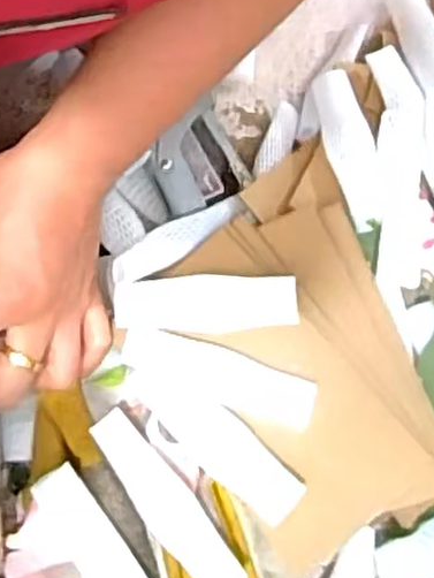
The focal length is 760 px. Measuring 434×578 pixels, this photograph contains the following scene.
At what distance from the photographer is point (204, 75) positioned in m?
0.334

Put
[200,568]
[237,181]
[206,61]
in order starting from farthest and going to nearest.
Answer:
[237,181], [200,568], [206,61]

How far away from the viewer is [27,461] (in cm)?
38.7

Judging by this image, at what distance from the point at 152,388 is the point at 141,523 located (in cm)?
5.9

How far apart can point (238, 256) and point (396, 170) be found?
98mm

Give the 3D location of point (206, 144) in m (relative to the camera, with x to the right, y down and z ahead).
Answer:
(-0.005, -0.081, 0.430)

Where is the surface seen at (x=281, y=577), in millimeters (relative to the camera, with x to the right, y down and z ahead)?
(27, 129, 399)

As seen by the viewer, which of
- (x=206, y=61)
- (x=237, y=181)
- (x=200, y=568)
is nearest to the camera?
(x=206, y=61)

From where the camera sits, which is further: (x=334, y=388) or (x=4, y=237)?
(x=334, y=388)

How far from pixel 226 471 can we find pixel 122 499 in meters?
0.049

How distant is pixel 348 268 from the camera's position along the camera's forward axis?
1.317ft

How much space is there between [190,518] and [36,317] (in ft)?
0.374

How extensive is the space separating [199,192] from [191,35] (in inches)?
4.60

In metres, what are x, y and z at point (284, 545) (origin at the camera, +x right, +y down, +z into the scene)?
(0.028, 0.114, 0.396)

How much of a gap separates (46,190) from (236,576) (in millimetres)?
188

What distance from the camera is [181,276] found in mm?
389

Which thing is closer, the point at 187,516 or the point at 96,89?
the point at 96,89

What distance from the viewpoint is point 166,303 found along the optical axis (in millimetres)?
388

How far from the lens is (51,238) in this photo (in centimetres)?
34.1

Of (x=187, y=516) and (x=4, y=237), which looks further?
(x=187, y=516)

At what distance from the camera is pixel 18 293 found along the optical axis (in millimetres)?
333

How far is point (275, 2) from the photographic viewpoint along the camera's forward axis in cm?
32.2

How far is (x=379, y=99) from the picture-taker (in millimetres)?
444
